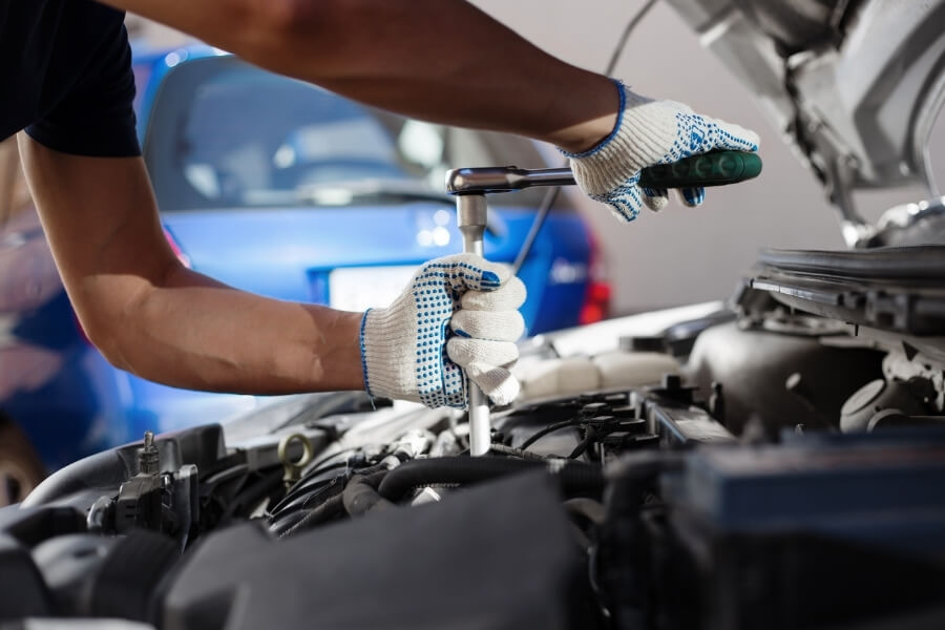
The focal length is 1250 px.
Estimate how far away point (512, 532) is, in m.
0.681
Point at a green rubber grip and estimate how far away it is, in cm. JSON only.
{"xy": [702, 170], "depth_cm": 101.6}
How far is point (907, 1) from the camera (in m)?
1.200
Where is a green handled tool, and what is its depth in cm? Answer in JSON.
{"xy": [648, 176], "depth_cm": 102.0}
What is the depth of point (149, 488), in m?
0.960
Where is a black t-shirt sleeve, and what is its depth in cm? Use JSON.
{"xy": [96, 105], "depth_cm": 113.6}
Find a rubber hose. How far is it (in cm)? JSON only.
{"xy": [485, 471], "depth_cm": 88.2}
